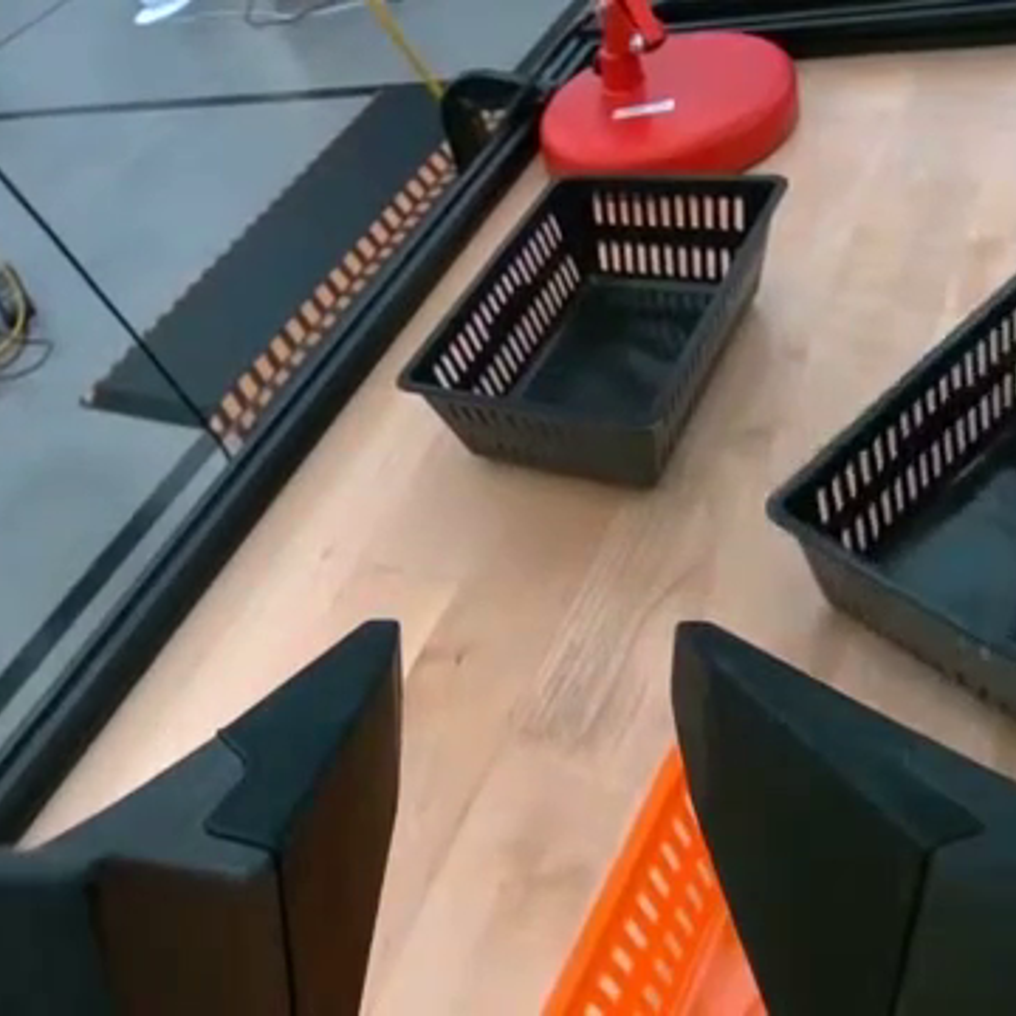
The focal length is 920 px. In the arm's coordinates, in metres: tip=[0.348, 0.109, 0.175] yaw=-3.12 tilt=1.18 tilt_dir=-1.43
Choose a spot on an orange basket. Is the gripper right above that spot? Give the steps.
Orange basket: at (658, 960)
Where the gripper would land: below the picture
Gap right in the picture ~ -0.002 m
Gap up in the picture ~ 0.025 m
Picture right, in the arm's axes = (cos(yaw), sin(yaw)) = (cos(-3.12), sin(-3.12)) = (-1.000, -0.022)
Picture up, in the arm's axes = (-sin(yaw), cos(yaw)) = (0.022, -1.000)
Move = gap right * picture right + gap up * picture up = -0.002 * (-1.000, -0.022) + 0.025 * (0.022, -1.000) = (0.003, -0.025) m
Goal = tip + move = (0.348, 0.109) + (0.003, -0.025) = (0.351, 0.084) m
Distance to move = sqrt(0.003**2 + (-0.025)**2) = 0.025 m
Lined up (within 0.02 m)? 0.025 >= 0.02, so no
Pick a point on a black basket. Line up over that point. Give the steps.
Black basket: at (557, 371)
Where the gripper would land: below the picture
Gap right in the picture ~ -0.008 m
Gap up in the picture ~ 0.292 m
Picture right, in the arm's axes = (cos(yaw), sin(yaw)) = (cos(-3.12), sin(-3.12)) = (-1.000, -0.022)
Picture up, in the arm's axes = (-sin(yaw), cos(yaw)) = (0.022, -1.000)
Move = gap right * picture right + gap up * picture up = -0.008 * (-1.000, -0.022) + 0.292 * (0.022, -1.000) = (0.014, -0.292) m
Goal = tip + move = (0.348, 0.109) + (0.014, -0.292) = (0.362, -0.183) m
Distance to move = sqrt(0.014**2 + (-0.292)**2) = 0.292 m
Lined up before the move (within 0.02 m)? 0.292 >= 0.02, so no
